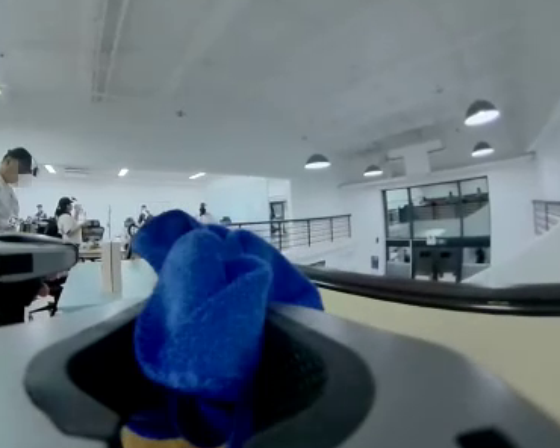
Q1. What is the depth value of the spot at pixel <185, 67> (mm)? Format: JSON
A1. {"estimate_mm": 2669}

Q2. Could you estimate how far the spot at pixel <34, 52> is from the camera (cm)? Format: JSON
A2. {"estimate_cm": 122.5}

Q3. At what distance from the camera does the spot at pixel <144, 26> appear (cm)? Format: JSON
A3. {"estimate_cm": 173.5}

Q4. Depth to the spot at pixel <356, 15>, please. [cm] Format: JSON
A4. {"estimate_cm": 220.7}

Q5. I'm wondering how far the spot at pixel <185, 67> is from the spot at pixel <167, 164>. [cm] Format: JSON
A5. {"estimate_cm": 175.4}

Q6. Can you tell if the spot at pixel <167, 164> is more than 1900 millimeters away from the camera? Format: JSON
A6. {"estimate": true}

